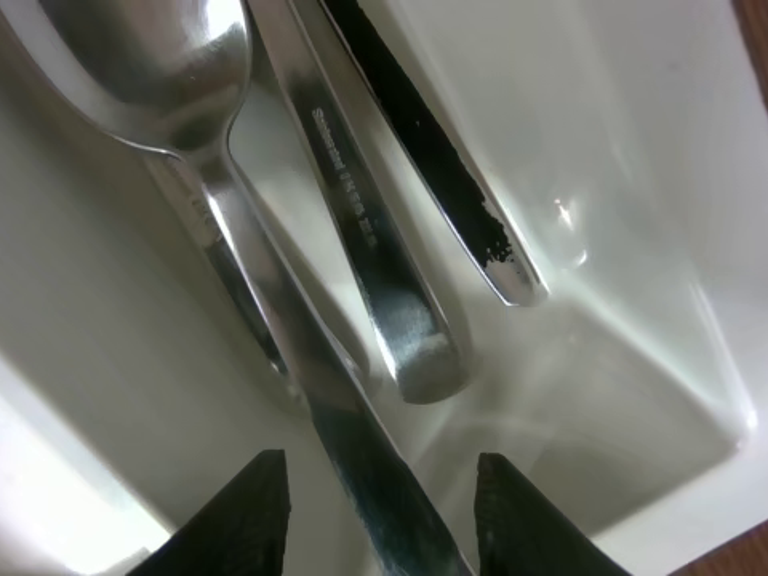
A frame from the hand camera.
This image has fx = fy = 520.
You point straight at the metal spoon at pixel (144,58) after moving 46 mm left and 70 mm up.
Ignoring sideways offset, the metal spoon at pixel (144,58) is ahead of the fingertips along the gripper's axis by 40 mm.
